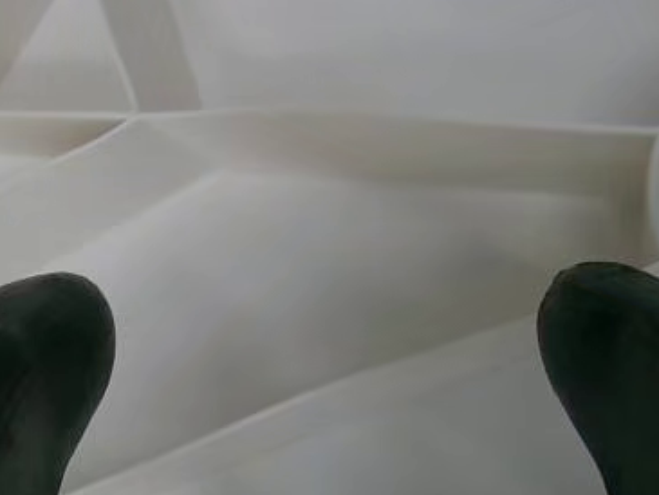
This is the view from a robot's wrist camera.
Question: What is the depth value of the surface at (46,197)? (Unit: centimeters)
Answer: It's roughly 16.1 cm from the lens.

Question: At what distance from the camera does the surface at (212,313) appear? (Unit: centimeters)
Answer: Somewhere near 16.1 cm.

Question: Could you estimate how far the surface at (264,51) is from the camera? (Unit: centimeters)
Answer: 17.9 cm, roughly.

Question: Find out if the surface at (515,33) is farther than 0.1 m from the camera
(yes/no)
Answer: yes

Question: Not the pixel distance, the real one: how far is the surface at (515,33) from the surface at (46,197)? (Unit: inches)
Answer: Estimated: 4.3 in.

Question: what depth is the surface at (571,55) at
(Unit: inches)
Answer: Close to 5.9 in.

